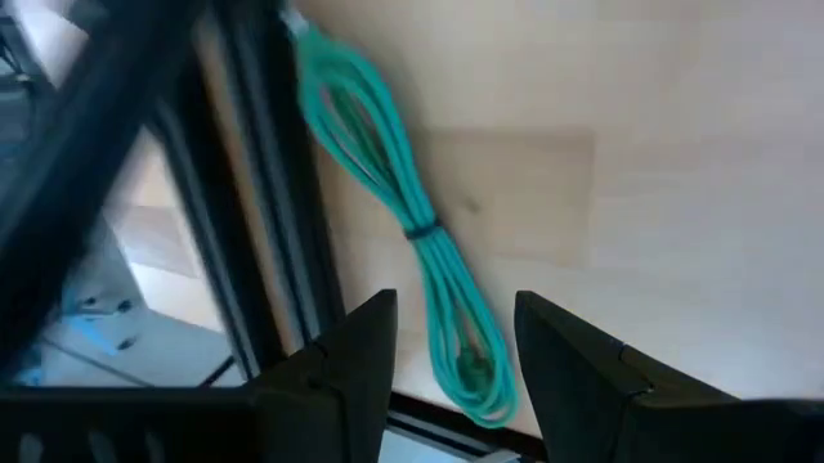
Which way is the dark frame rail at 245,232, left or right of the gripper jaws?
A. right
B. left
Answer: B
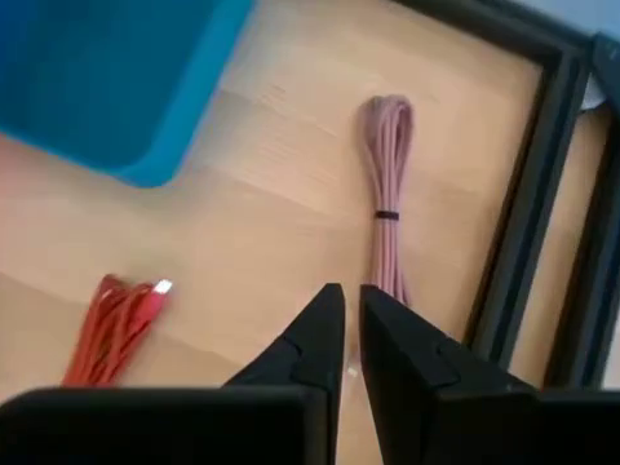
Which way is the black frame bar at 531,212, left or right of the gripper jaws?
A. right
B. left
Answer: A
